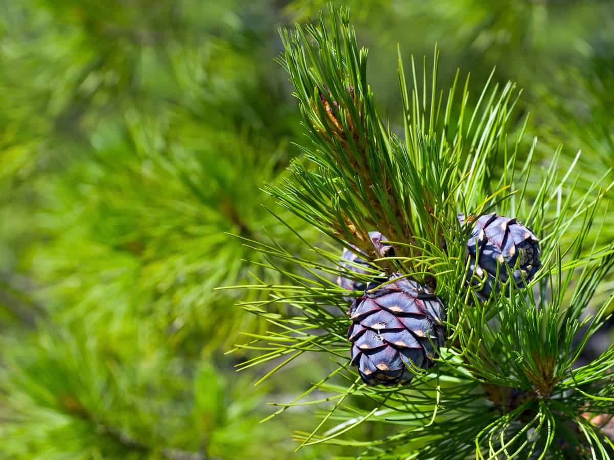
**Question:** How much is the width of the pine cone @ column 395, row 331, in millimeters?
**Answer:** About 52 millimeters.

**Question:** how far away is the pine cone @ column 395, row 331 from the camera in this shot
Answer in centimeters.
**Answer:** About 46 centimeters.

